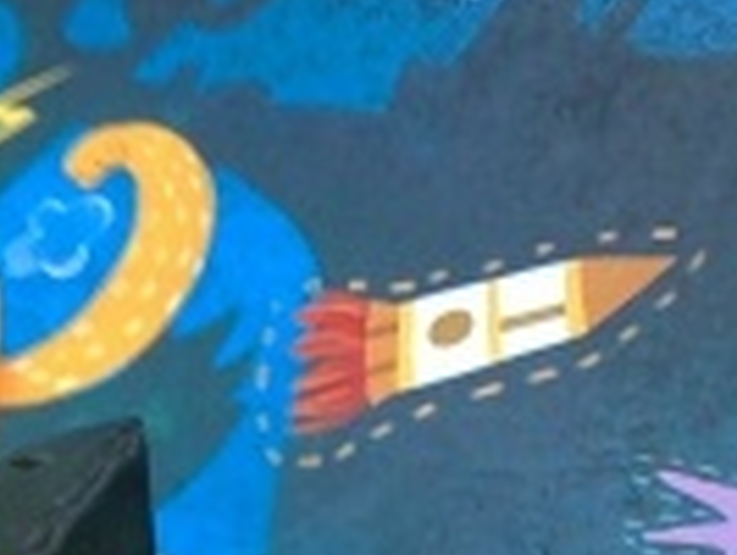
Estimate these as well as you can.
Query: Based on this photo, what's the distance between the book at (567, 363) and point (401, 224) (inches)?
Result: Close to 1.2 inches.
Query: Depth of the book at (567, 363) from the viewer (inches)?
Result: It's roughly 4.8 inches from the lens.
Query: Estimate depth: point (52, 80). (Unit: inches)
Result: It's roughly 7.2 inches from the lens.
Query: I want to know how far point (235, 86) is from point (540, 308). (Unit: inches)
Result: Roughly 2.4 inches in a straight line.
Query: What distance separates point (235, 86) from the camera (inches)?
Result: Around 6.5 inches.
Query: hey which is further back, point (529, 296) or point (141, 496)
Result: Point (529, 296).
Query: How far is point (401, 224) from me, looking through this camera (inches)?
Result: Around 5.5 inches.
